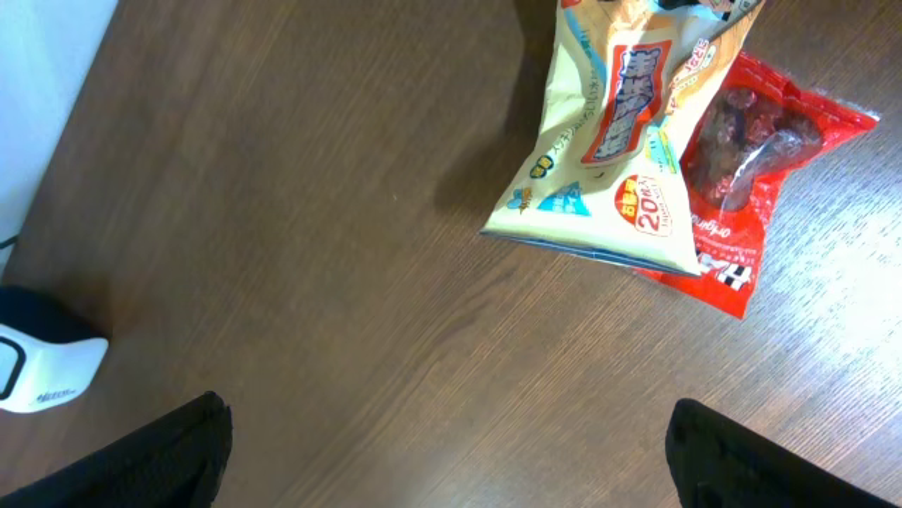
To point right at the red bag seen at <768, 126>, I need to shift 199 mm right and 26 mm up.
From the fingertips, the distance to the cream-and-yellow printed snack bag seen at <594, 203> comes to 208 mm.
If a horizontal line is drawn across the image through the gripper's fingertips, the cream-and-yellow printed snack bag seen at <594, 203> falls above it.
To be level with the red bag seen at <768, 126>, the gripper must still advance 219 mm.
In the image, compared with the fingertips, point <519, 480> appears lower.
